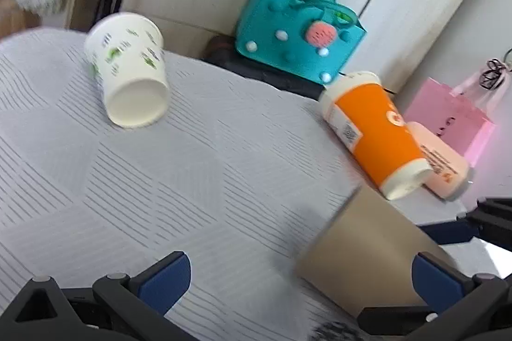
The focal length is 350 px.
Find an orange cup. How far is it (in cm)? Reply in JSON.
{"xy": [379, 138], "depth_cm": 35.9}
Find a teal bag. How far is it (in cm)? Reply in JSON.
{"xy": [298, 31], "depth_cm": 80.2}
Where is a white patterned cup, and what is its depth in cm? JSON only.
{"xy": [130, 77], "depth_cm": 22.4}
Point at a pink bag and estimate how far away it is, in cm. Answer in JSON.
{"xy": [456, 114], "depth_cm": 98.4}
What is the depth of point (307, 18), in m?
0.78
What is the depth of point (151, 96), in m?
0.25
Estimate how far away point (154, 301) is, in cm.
10.3
